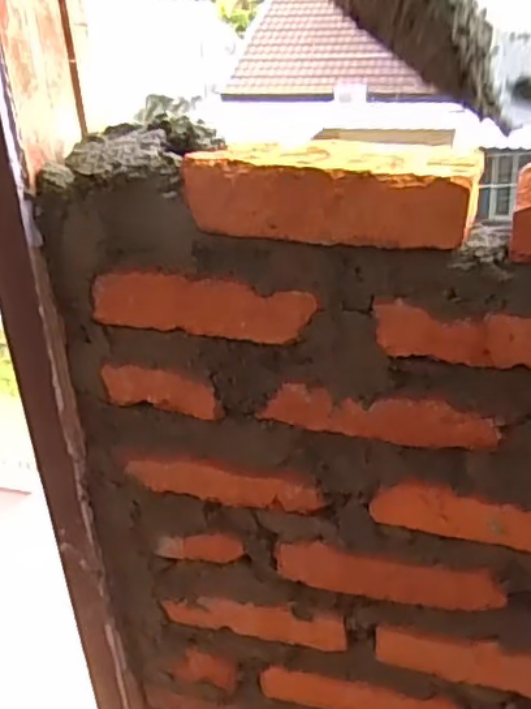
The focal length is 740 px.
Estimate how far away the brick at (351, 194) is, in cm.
50.2
